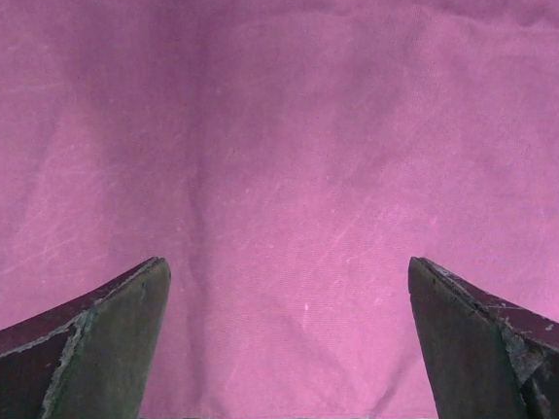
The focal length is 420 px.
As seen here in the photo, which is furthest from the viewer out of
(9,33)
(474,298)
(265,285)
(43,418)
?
(265,285)

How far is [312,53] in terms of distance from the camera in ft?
0.657

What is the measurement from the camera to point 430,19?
0.197m

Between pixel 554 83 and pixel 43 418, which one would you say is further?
pixel 554 83

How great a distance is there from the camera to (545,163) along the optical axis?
9.29 inches

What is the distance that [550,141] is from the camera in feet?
0.755

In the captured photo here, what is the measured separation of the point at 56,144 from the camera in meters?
0.210

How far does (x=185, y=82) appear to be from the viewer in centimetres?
20.1

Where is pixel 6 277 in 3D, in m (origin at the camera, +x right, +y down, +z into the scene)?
(-0.156, 0.039, 0.241)

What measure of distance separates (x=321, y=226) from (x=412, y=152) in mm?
65

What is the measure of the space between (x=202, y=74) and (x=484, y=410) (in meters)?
0.175

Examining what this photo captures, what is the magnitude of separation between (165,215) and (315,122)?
96 mm

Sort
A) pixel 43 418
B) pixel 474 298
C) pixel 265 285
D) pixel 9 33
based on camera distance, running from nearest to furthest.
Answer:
pixel 43 418
pixel 474 298
pixel 9 33
pixel 265 285

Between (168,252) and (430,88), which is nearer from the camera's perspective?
(430,88)

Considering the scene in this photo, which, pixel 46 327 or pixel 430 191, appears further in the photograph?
pixel 430 191

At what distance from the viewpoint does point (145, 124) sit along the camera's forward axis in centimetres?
20.9

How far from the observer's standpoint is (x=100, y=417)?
3.81 inches

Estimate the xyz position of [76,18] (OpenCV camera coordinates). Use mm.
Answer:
(-90, -84, 185)

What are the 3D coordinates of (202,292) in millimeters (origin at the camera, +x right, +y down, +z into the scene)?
(-47, 50, 256)

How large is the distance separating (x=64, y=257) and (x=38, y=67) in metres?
0.103

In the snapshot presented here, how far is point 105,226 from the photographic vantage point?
0.232m

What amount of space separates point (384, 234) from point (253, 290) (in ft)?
0.283

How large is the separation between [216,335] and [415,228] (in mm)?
142
